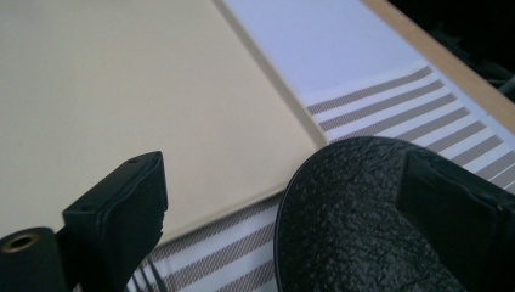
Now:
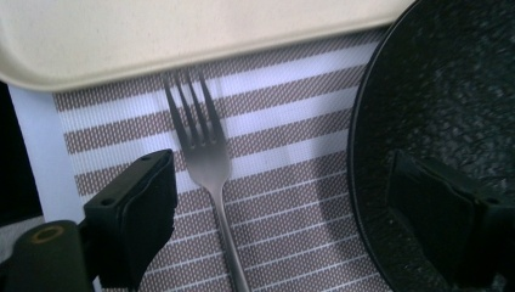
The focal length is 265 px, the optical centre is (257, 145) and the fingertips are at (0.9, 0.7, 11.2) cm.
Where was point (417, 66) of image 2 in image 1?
[312, 213]
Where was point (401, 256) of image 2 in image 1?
out of view
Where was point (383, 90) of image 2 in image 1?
[293, 237]
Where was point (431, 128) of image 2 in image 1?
[342, 256]
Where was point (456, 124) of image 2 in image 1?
[359, 248]
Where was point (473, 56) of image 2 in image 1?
[348, 197]
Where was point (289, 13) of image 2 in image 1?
[212, 199]
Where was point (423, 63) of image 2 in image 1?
[316, 210]
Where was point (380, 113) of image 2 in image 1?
[297, 255]
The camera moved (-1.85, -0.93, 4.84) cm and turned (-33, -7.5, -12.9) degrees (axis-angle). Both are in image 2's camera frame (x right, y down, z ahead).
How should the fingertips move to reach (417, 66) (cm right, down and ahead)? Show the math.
Match in image 1: (312, 213)
Lens distortion: small
Corrected for the turn = (312, 213) rotated by (33, 7.5, 12.9) degrees = (351, 72)
Parallax in x = 351 - 417 = -66 px
Pixels from centre = 351 - 257 = 94 px
Depth = (focal length · move right - pixels from centre · move ahead) / parallax = (265 · (-1.85) - 94 · 4.84) / (-66) = (-490.25 - 454.96) / (-66) = -945.21 / (-66) = 14.3 cm
Right of the camera = (x - centre x) · depth / focal length = (417 - 257) · 14.3 / 265 = 8.6 cm
Down from the camera = (y - centre y) · depth / focal length = (66 - 145) · 14.3 / 265 = -4.3 cm
Offset = (right, down, depth) - fingertips = (8.6, -4.3, 14.3) - (0.9, 0.7, 11.2) = (7.7, -5.0, 3.1) cm
Would closing now pinch that exact spot? no
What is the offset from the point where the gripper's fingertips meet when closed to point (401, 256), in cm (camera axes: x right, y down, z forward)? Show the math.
Match in image 1: out of view, so can't triangulate
Depth ≈ 14.0 cm
Right of the camera = (x - centre x) · depth / focal length = (401 - 257) · 14.0 / 265 = 7.6 cm
Down from the camera = (y - centre y) · depth / focal length = (256 - 145) · 14.0 / 265 = 5.9 cm
Offset = (right, down, depth) - fingertips = (7.6, 5.9, 14.0) - (0.9, 0.7, 11.2) = (6.7, 5.2, 2.8) cm
Would closing now pinch that exact spot? no
